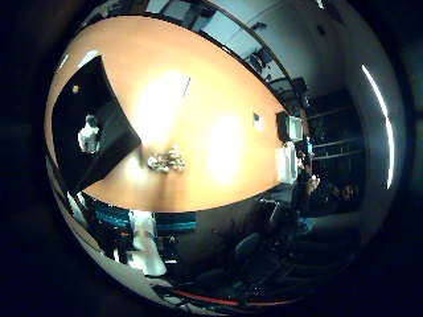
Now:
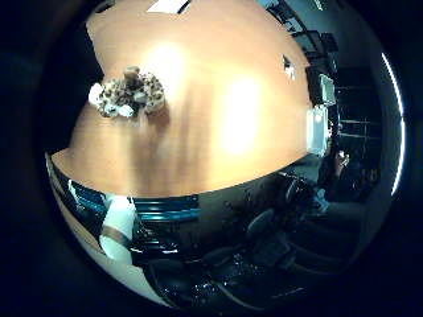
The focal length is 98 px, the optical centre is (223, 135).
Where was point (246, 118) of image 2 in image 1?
[223, 166]
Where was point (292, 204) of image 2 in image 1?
[278, 227]
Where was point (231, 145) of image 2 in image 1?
[215, 183]
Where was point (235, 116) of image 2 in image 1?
[217, 166]
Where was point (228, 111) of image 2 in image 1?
[212, 164]
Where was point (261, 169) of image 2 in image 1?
[235, 197]
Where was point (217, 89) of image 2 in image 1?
[207, 153]
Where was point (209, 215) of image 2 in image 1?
[198, 242]
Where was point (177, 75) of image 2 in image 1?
[187, 147]
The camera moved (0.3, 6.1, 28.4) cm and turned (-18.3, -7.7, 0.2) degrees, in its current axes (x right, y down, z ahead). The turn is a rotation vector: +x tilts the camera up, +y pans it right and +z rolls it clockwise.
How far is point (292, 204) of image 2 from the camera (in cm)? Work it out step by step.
In image 1: (278, 227)
Lens distortion: too large to triangulate
Estimated depth ≈ 137.1 cm
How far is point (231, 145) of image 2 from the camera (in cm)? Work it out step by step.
In image 1: (215, 183)
Lens distortion: small
With the camera's turn undone = (215, 183) rotated by (18.3, 7.7, -0.2) degrees = (229, 148)
Parallax in y = 148 − 145 = 3 px, too small to triangulate
Estimated depth ≈ 32.9 cm
